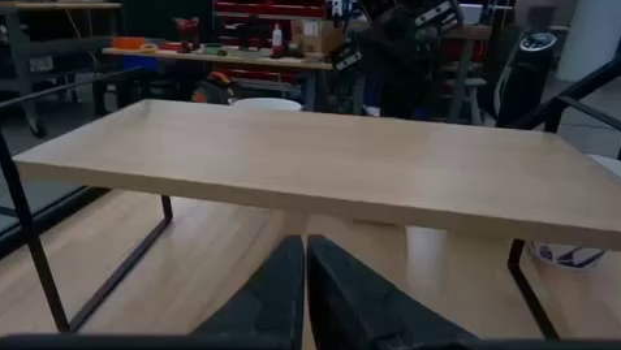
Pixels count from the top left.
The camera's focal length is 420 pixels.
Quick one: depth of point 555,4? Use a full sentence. The depth of point 555,4 is 4.852 m.
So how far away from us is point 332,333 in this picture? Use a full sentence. In this image, the depth of point 332,333 is roughly 0.082 m.
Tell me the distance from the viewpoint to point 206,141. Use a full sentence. The camera sees point 206,141 at a depth of 0.327 m.
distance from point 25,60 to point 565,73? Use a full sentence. The distance from point 25,60 to point 565,73 is 5.529 m.
